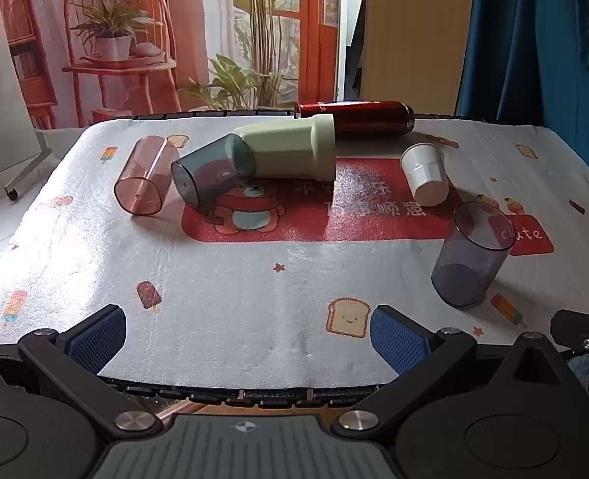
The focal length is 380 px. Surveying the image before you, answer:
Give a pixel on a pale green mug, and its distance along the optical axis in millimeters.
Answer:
(288, 151), 466 millimeters

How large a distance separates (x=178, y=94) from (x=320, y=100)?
1.471 feet

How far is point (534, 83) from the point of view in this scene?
635mm

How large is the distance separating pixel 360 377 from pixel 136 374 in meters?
0.196

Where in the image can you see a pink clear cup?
(143, 182)

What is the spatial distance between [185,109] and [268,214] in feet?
2.748

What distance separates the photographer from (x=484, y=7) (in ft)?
1.961

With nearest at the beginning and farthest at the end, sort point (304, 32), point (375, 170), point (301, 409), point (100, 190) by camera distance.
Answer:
point (301, 409) → point (100, 190) → point (375, 170) → point (304, 32)

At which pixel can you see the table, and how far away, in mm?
[232,281], 387 mm

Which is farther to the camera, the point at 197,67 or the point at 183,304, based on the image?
the point at 197,67

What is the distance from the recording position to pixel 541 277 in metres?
0.399

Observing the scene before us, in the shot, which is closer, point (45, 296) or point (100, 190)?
point (45, 296)

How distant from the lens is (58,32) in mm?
961

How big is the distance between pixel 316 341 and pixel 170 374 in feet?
0.441

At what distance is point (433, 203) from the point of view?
0.478m

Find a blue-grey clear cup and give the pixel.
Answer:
(209, 177)

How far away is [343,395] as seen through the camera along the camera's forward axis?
302mm

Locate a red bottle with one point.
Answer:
(355, 118)

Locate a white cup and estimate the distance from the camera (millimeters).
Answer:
(426, 174), 460 millimeters

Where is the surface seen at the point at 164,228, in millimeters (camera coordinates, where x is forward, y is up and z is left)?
(440, 12, 156)

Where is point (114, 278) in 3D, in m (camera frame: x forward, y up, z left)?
(0.378, -0.045, 0.193)

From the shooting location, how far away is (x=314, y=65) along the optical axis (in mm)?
975

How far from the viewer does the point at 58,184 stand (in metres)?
0.497
